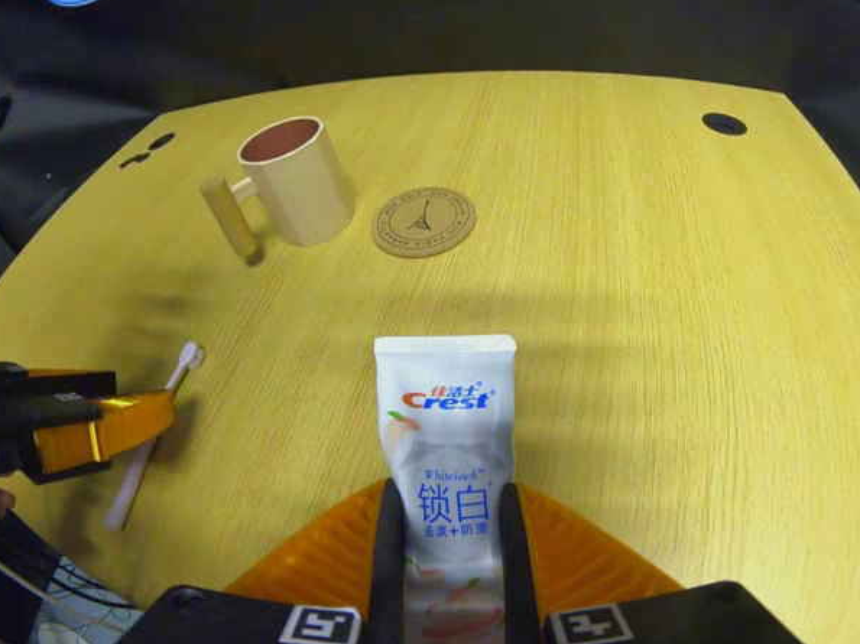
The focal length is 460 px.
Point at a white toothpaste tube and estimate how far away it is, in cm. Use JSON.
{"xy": [445, 451], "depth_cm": 13.2}
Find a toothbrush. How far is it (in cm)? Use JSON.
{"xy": [127, 491], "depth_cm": 25.7}
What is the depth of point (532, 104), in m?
0.534
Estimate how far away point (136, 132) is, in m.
0.695
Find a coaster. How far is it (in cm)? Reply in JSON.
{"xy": [424, 221], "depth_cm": 40.6}
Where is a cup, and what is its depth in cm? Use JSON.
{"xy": [295, 176], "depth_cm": 35.6}
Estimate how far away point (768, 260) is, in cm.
31.9
